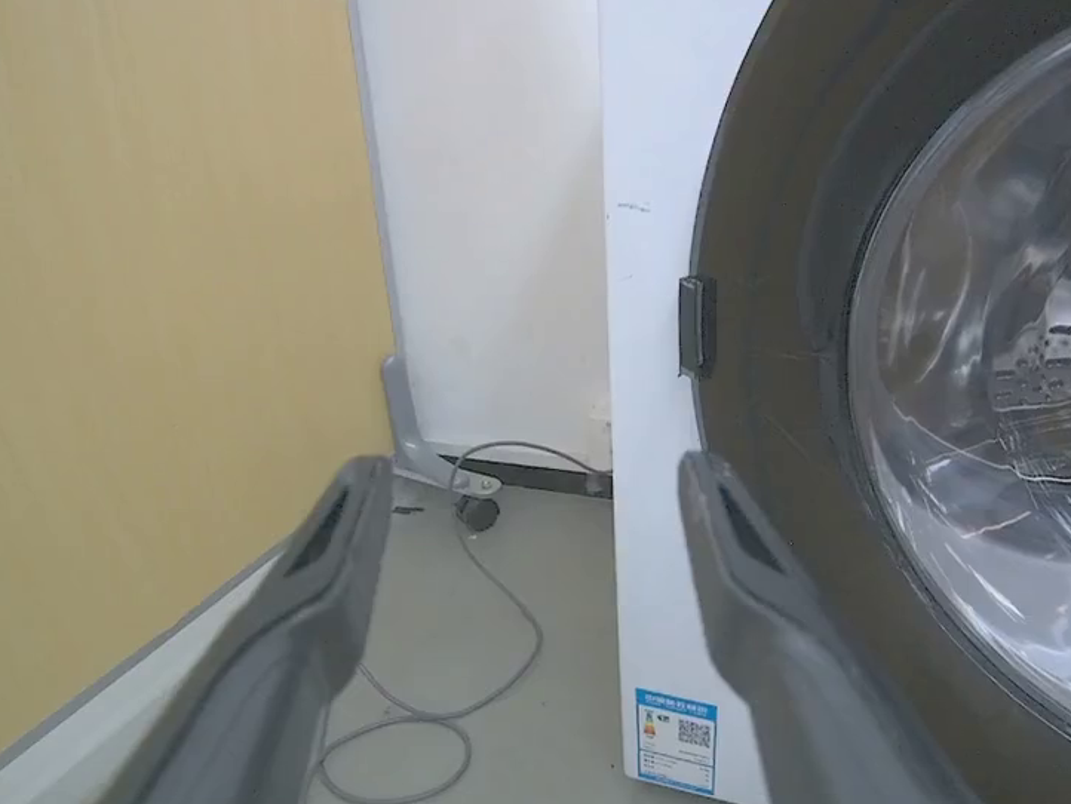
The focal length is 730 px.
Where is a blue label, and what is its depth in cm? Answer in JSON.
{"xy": [674, 739], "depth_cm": 62.8}
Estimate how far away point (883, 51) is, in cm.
35.2
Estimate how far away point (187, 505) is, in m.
0.86
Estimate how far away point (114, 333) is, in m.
0.75
